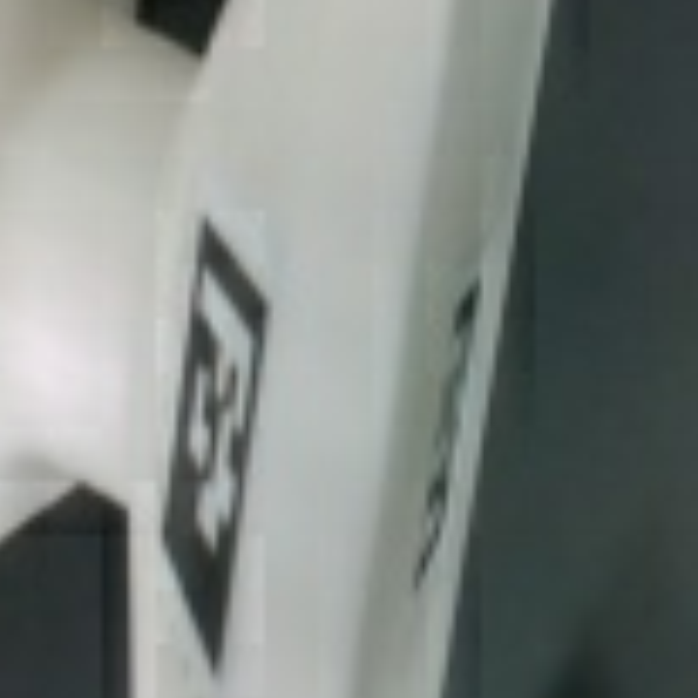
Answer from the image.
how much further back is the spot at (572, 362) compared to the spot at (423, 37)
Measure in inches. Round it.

4 inches

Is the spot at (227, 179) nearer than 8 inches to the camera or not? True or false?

True

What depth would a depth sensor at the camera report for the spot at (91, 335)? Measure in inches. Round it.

5 inches

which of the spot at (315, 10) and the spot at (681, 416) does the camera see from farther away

The spot at (681, 416)

